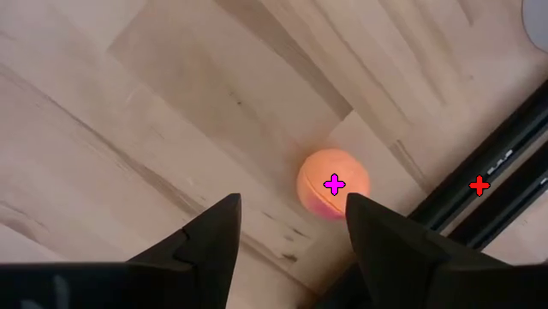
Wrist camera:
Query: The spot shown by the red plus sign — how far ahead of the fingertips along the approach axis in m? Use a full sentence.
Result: The along-axis distance from the fingertips to the spot shown by the red plus sign works out to 0.120 m.
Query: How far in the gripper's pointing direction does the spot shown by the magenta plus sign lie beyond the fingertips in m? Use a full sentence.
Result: Looking down the gripper's axis, the fingertips are behind the spot shown by the magenta plus sign by 0.070 m.
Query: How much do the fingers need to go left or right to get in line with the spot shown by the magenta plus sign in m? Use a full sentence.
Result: Taken left-right from the claw, the spot shown by the magenta plus sign is located 0.030 m right.
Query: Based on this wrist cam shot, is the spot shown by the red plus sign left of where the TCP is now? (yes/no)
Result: no
